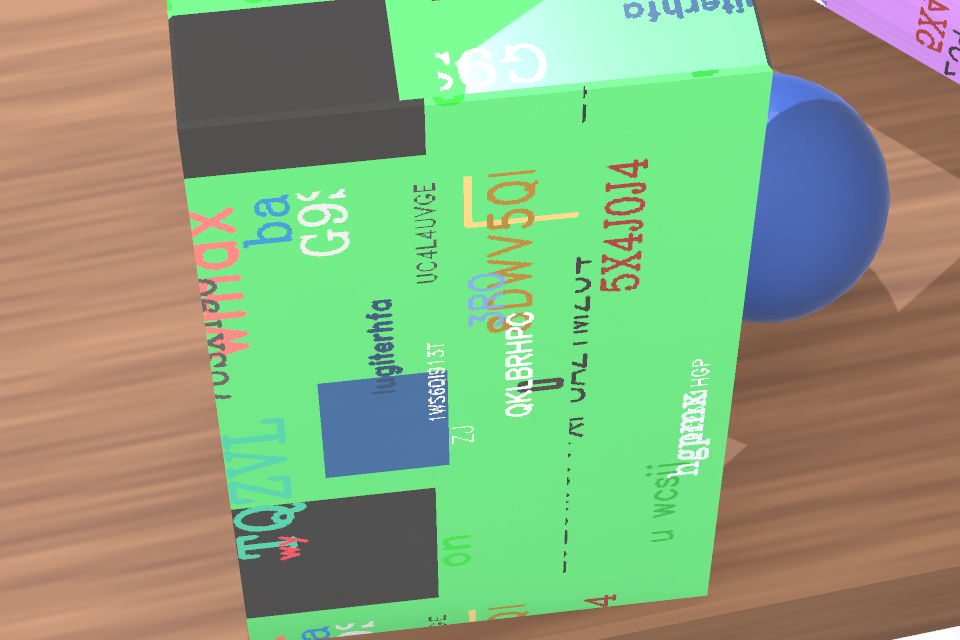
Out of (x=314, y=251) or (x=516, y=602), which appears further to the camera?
(x=516, y=602)

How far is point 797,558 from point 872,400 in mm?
43

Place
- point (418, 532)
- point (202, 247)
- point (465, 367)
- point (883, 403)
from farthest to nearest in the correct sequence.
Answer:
point (883, 403), point (418, 532), point (465, 367), point (202, 247)

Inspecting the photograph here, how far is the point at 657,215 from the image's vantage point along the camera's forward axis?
1.487 feet

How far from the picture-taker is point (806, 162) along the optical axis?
55.9 centimetres

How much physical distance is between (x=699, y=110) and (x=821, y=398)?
165 mm

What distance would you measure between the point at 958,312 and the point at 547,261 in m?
0.168

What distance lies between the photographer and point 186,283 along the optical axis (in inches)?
23.79

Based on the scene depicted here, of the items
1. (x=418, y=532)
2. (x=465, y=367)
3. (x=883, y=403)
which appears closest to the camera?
(x=465, y=367)

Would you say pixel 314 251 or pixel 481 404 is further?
pixel 481 404

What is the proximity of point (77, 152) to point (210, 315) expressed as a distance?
0.176 m

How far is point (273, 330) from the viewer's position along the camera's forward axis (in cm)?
46.5

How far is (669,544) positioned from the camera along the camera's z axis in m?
0.539

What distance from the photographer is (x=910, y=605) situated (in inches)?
22.56

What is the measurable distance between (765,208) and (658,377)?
7.8 cm

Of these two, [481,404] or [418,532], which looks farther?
[418,532]

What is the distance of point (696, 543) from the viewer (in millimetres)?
540

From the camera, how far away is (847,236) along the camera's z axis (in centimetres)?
56.4

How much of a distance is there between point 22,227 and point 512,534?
150 millimetres

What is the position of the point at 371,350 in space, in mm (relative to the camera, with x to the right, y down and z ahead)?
(-19, 5, 474)

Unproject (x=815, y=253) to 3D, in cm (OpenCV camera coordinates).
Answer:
(6.8, -1.4, 56.2)

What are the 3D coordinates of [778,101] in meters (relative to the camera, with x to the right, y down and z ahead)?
(0.061, -0.045, 0.566)

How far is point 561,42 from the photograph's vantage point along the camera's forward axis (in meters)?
0.430
